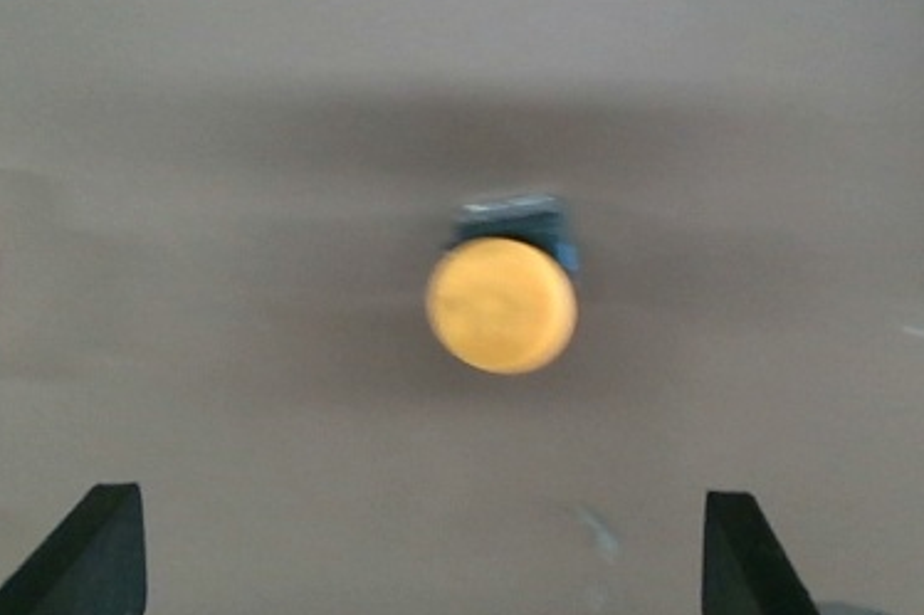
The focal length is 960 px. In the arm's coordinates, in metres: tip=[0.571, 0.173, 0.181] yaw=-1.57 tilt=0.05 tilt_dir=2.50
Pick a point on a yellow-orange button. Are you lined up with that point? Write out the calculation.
Yellow-orange button: at (502, 305)
Going straight down, the gripper lands at: (465, 319)
Gap right in the image: about 0.011 m
Gap up in the image: about 0.004 m
Image right, in the arm's axes = (cos(yaw), sin(yaw)) = (cos(-1.57), sin(-1.57)) = (0.001, -1.000)
Image up, in the arm's axes = (-sin(yaw), cos(yaw)) = (1.000, 0.001)
Move = gap right * image right + gap up * image up = 0.011 * (0.001, -1.000) + 0.004 * (1.000, 0.001) = (0.004, -0.011) m
Target = tip + move = (0.571, 0.173) + (0.004, -0.011) = (0.575, 0.162) m
Distance to move = sqrt(0.004^2 + (-0.011)^2) = 0.012 m
Lined up (within 0.02 m)? 0.012 < 0.02, so yes
